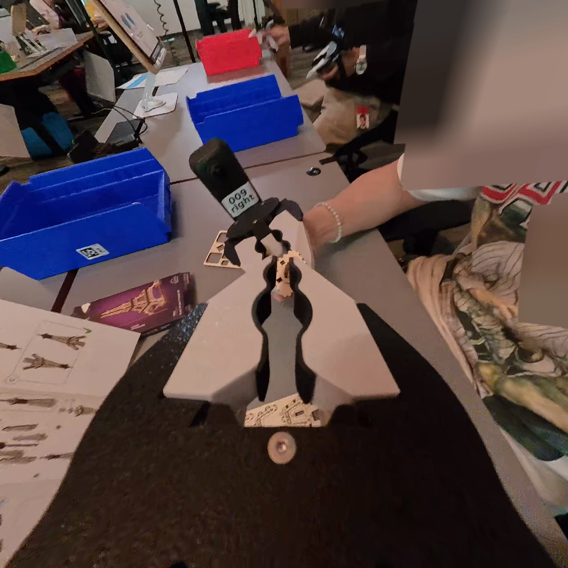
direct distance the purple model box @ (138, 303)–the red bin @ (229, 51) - 1305 mm
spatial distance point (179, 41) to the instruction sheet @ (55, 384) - 6696 mm
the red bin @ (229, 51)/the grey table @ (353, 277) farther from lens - the red bin
